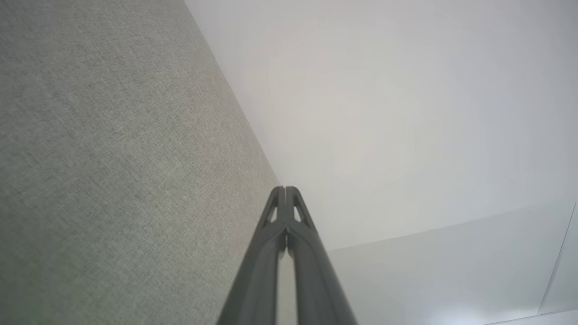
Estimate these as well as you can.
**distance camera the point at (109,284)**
Roughly 0.136 meters.

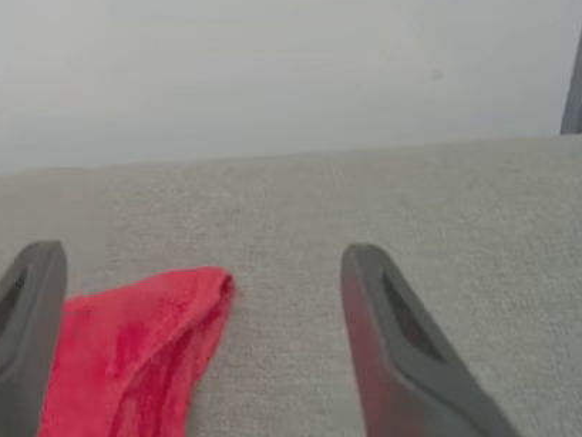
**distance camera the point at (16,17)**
Roughly 0.526 meters.

